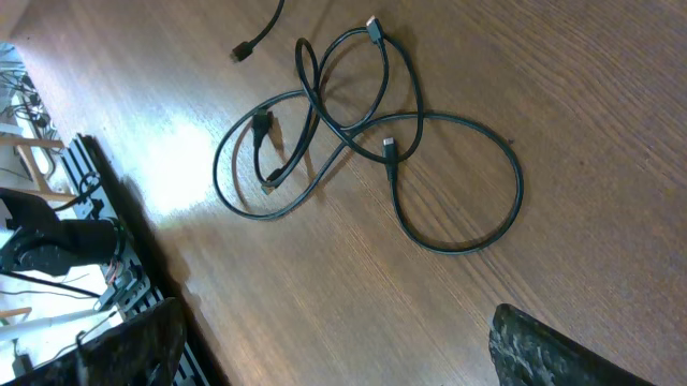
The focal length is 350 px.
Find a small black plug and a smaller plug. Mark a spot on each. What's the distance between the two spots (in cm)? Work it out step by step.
Small black plug: at (242, 52), depth ≈ 45.8 cm
Smaller plug: at (261, 123), depth ≈ 42.9 cm
Difference across the image ≈ 10.6 cm
Depth difference = 45.8 − 42.9 = 2.9 cm
Straight-line distance = √(difference across the image² + depth difference²) = √(10.6² + 2.9²) = 11.0 cm
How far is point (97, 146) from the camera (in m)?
0.566
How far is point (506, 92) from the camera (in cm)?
33.3
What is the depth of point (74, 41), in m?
0.613
